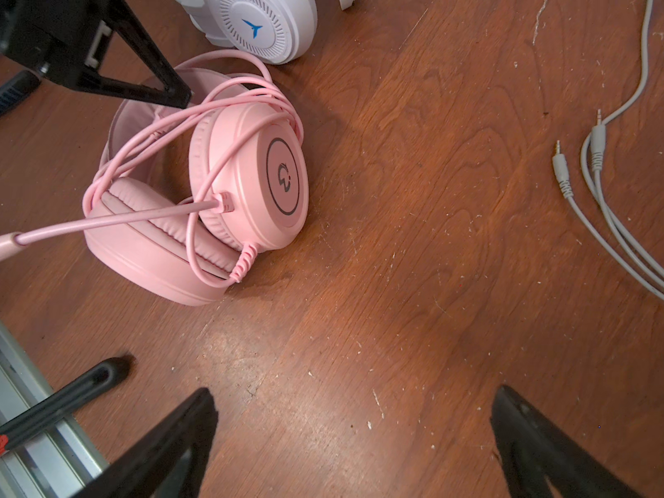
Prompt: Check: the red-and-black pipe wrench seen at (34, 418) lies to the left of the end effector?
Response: yes

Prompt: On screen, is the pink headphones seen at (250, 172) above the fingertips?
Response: Yes.

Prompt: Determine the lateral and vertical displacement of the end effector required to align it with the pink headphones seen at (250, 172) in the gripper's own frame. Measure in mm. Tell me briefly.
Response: Shift 58 mm left and 47 mm up.

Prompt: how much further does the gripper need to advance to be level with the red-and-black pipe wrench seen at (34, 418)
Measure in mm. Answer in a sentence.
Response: Looking down the gripper's axis, the fingertips are behind the red-and-black pipe wrench seen at (34, 418) by 90 mm.

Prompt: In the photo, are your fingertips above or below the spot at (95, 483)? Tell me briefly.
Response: In the photo, the fingertips are above the spot at (95, 483).

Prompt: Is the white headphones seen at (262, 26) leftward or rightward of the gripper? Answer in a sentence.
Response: Compared with the jaws, the white headphones seen at (262, 26) is off to the left.

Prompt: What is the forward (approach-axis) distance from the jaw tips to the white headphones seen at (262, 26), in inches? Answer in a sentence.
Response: For the fingertips to be even with the white headphones seen at (262, 26), the arm must advance 9.3 in.

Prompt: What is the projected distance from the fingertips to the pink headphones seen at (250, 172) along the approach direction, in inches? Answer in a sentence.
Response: In the gripper's forward direction, the gap from the tips to the pink headphones seen at (250, 172) measures 4.1 in.

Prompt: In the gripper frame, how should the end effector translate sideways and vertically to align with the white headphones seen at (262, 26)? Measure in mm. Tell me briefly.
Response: You'd move 74 mm left and 136 mm up.

